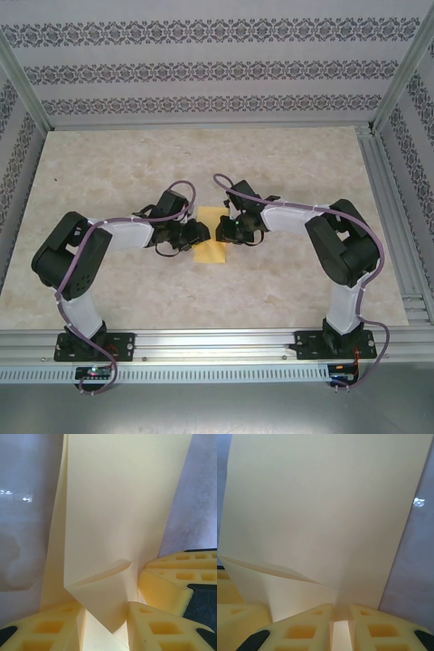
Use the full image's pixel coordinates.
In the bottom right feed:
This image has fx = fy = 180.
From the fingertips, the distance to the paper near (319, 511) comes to 2 inches.
